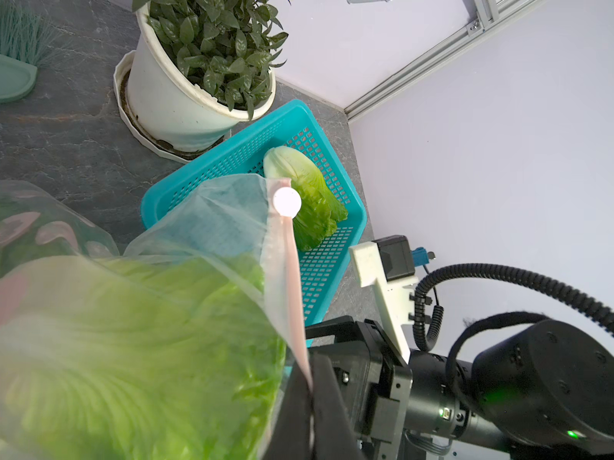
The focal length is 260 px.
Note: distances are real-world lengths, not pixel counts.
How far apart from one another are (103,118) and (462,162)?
73.7 cm

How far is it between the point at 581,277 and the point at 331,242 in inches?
20.68

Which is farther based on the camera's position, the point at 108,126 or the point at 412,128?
the point at 412,128

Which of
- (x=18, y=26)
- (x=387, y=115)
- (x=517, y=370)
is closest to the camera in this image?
(x=517, y=370)

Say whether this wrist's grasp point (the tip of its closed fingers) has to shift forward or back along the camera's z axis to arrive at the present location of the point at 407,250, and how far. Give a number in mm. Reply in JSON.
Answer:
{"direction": "forward", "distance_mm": 106}

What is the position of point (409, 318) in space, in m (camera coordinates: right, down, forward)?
(0.078, 0.063, 0.199)

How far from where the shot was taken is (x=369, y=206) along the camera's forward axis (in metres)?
0.823

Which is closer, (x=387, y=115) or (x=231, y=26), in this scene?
(x=231, y=26)

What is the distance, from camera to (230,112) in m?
0.292

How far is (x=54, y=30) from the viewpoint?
0.306m

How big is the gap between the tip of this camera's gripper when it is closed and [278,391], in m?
0.081

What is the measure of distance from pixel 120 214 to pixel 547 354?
40.7cm

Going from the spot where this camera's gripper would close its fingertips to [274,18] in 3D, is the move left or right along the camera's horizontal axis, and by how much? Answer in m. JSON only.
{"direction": "left", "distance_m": 0.037}

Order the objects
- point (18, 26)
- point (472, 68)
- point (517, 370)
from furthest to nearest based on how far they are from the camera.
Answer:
point (472, 68), point (18, 26), point (517, 370)

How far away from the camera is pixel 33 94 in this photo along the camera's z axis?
281 millimetres

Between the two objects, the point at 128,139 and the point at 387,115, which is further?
the point at 387,115

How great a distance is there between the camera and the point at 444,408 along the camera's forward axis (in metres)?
0.177

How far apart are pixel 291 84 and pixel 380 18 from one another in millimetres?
231

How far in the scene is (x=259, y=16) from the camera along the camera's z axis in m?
0.276

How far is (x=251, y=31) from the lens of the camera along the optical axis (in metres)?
0.276

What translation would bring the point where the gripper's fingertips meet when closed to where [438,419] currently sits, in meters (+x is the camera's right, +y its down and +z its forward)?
(0.090, 0.070, 0.081)

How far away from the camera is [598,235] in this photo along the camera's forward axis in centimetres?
52.0

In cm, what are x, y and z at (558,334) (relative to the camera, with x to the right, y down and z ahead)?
(13.7, 5.4, 14.3)

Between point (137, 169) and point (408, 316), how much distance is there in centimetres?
36.1

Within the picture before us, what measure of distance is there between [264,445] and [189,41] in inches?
12.68

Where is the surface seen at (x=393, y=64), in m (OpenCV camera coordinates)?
(0.231, -0.415, 0.688)

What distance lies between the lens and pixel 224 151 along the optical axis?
31.5cm
